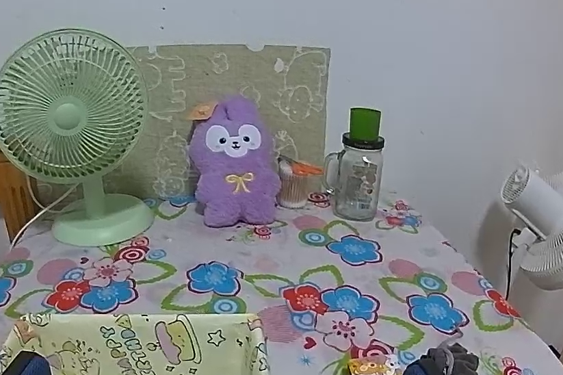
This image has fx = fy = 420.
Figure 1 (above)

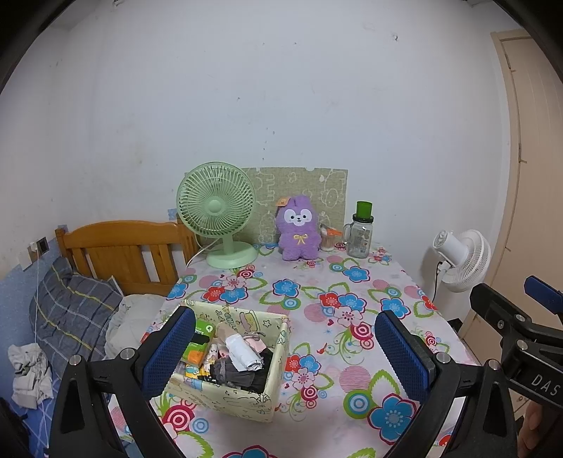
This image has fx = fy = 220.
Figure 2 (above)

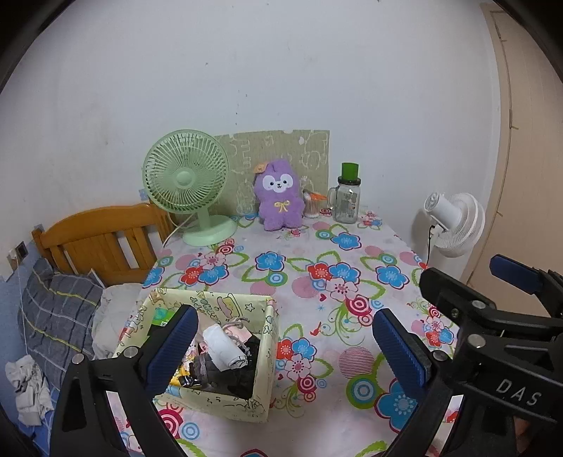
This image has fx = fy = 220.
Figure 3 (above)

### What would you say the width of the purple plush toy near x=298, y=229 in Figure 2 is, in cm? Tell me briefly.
roughly 14.9 centimeters

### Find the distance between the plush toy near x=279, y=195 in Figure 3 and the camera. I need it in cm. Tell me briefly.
62.9 centimeters.

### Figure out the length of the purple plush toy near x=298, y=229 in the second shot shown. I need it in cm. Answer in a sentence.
It comes to about 22.6 centimeters.

